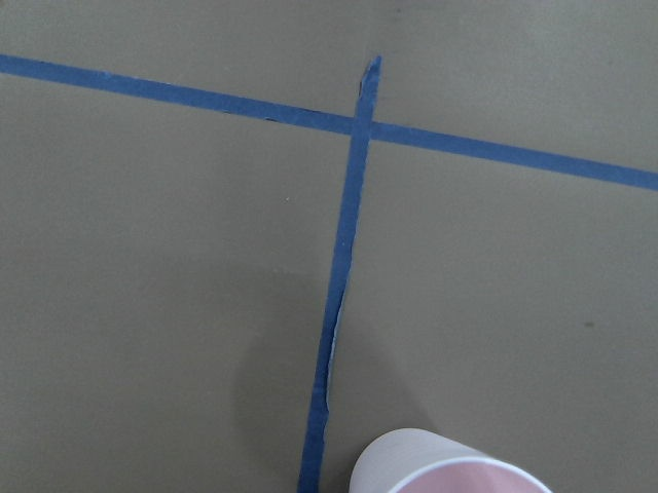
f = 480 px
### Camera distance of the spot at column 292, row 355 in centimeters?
23.7 cm

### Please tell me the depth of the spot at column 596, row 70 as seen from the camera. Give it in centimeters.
27.0 cm

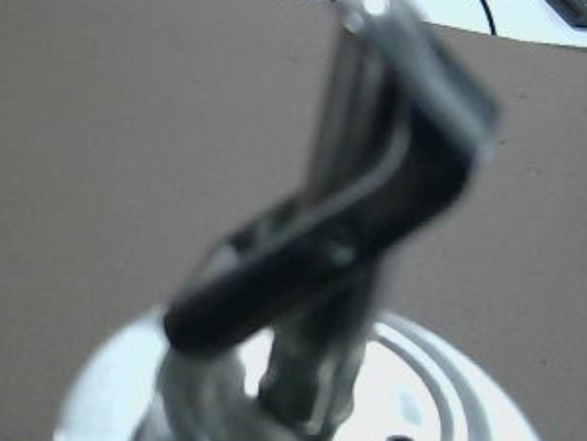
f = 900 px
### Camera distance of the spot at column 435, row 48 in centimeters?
6.8 cm

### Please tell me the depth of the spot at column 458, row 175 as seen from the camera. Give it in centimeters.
6.7 cm

